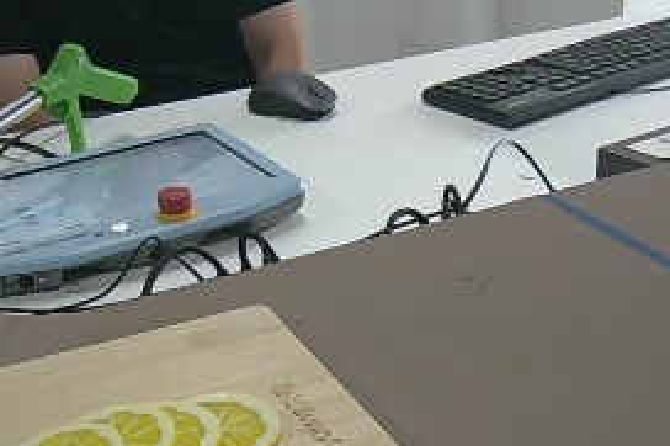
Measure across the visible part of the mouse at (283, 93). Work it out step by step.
Actual size ≈ 9.6 cm
Edges: (251, 90), (337, 99)
Size in the image = sqrt((337 - 251)^2 + (99 - 90)^2) = 86 px
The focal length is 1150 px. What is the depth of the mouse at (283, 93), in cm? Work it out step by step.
Distance from the camera = focal length * actual size / size in the image = 1150 * 9.6 / 86 = 128.4 cm
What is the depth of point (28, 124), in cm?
119.9
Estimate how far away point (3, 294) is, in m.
0.892
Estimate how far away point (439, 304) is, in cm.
63.2
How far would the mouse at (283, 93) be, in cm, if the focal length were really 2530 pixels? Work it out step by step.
Distance from the camera = focal length * actual size / size in the image = 2530 * 9.6 / 86 = 282.4 cm
